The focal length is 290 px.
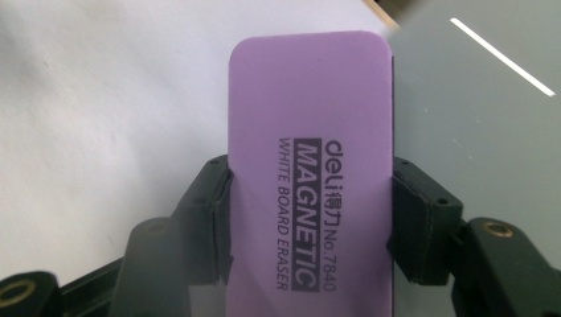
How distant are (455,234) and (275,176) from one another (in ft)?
0.15

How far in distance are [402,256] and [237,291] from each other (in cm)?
4.5

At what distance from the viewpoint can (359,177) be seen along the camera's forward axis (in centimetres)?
7.6

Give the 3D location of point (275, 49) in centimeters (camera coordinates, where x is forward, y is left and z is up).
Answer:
(7.9, 0.1, 3.0)

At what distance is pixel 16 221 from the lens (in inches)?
4.45

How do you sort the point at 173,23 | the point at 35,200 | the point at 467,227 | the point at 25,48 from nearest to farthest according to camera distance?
the point at 467,227, the point at 35,200, the point at 25,48, the point at 173,23

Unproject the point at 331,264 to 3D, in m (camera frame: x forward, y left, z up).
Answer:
(0.075, -0.013, -0.028)

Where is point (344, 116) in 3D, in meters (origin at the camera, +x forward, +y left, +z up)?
(0.077, -0.017, 0.011)

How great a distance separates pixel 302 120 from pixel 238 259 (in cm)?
4.2

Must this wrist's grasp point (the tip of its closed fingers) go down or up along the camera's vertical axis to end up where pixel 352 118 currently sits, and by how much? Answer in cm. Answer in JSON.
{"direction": "up", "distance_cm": 1.7}

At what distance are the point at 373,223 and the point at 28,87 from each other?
6.98 inches

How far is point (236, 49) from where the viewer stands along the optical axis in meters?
0.08

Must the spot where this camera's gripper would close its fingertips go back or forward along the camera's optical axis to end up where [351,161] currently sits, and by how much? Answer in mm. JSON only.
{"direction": "back", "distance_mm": 36}

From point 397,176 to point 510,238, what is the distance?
0.088ft

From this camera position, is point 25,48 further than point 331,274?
Yes

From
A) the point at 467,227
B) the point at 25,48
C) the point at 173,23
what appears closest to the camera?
the point at 467,227

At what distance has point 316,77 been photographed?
0.255 feet

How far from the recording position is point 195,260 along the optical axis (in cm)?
6.8

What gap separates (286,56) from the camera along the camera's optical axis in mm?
79

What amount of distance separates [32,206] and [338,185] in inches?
4.94

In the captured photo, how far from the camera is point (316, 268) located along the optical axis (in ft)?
0.25

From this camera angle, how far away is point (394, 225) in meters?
0.08

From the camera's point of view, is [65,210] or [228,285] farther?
[65,210]

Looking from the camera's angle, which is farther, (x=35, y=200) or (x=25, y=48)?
(x=25, y=48)

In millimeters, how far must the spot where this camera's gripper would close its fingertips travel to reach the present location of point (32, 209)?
112

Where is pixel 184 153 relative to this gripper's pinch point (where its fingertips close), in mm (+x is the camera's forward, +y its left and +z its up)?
(45, 61, 9)

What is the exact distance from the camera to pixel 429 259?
2.61 inches
